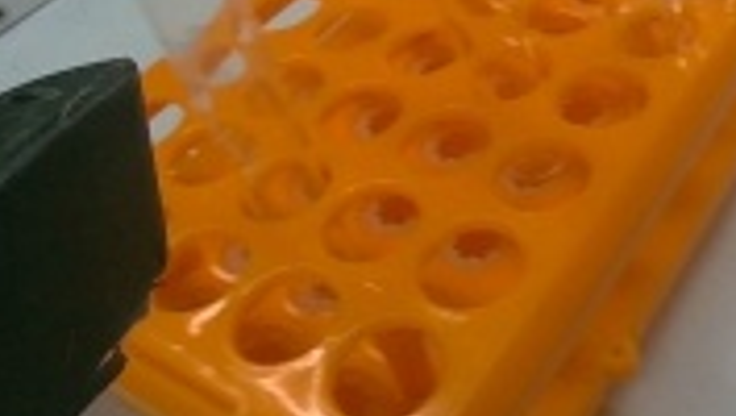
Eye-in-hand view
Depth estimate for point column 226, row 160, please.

~7.6in

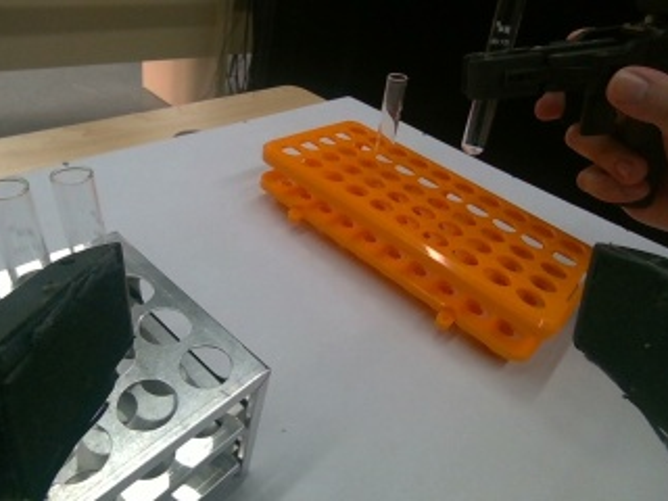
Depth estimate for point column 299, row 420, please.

~9.1in

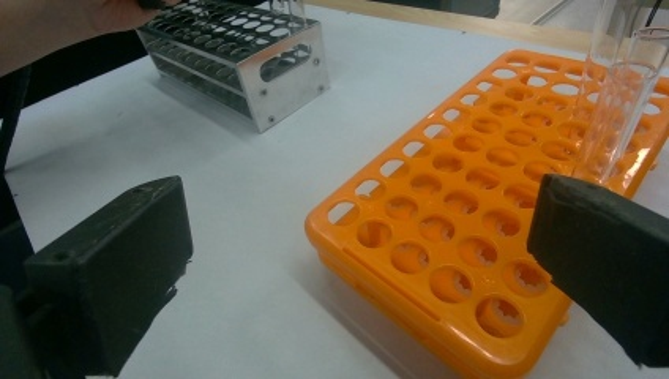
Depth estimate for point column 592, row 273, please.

~2.8in

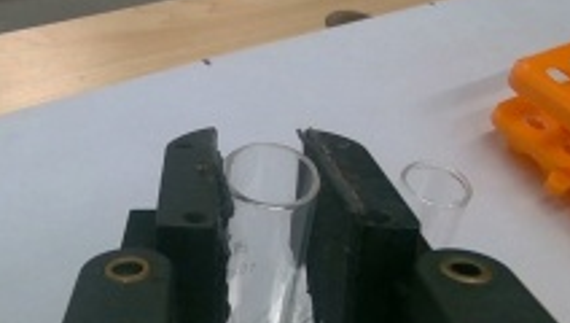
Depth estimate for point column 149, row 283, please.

~2.7in

